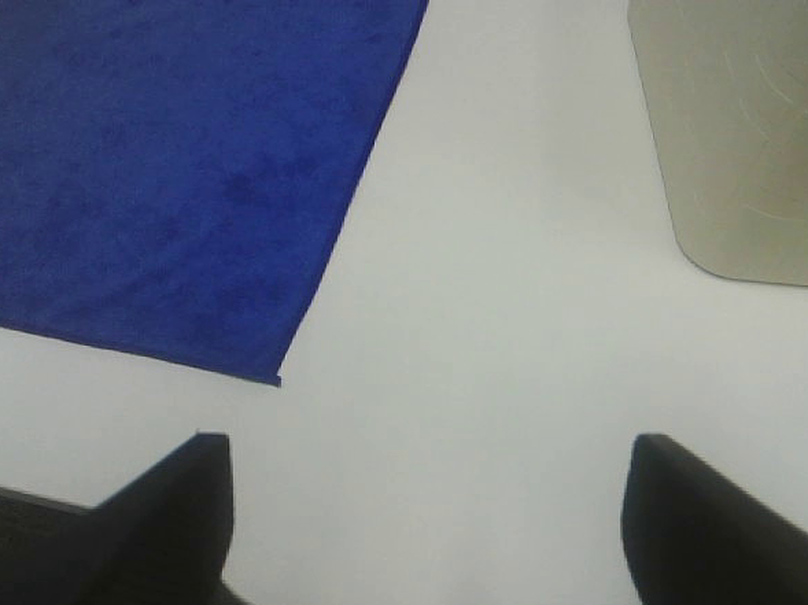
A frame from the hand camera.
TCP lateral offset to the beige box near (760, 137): Right 157 millimetres.
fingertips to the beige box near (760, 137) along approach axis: 223 millimetres.
